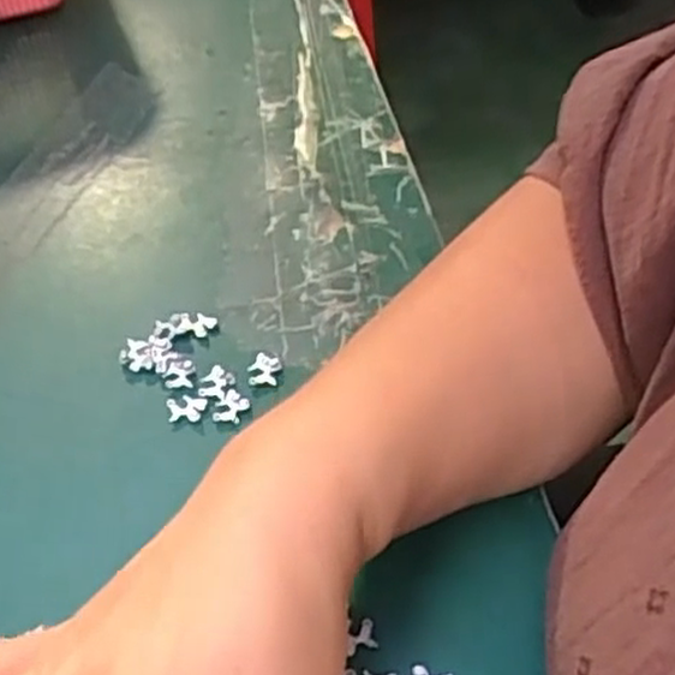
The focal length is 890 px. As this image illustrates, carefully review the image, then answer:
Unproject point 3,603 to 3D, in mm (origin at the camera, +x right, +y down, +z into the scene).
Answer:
(-117, 93, 293)

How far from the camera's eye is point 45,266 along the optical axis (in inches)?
15.96

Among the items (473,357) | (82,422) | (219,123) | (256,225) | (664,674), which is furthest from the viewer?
(219,123)

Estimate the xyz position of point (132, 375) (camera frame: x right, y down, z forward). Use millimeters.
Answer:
(-85, 16, 362)

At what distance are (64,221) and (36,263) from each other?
31mm

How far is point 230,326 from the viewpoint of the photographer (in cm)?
38.4

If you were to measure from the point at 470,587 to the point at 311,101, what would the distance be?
0.946 ft

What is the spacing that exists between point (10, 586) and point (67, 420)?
75 mm

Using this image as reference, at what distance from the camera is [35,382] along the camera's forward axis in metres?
0.361

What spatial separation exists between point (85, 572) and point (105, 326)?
0.115 metres

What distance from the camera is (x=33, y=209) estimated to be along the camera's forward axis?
43.3 cm

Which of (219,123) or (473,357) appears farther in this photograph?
(219,123)

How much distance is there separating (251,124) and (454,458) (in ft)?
0.883

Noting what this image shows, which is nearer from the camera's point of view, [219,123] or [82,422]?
[82,422]

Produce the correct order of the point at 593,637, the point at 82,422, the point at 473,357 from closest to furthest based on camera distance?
the point at 593,637
the point at 473,357
the point at 82,422

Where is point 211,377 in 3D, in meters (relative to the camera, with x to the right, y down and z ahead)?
(-0.052, 0.017, 0.359)

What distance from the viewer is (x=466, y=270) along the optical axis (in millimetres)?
314

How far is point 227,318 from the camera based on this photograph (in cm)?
38.6

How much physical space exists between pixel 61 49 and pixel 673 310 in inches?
15.88

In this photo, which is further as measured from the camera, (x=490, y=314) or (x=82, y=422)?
(x=82, y=422)

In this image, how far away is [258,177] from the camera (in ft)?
1.473

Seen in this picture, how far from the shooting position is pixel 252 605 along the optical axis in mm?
206

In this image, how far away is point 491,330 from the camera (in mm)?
288
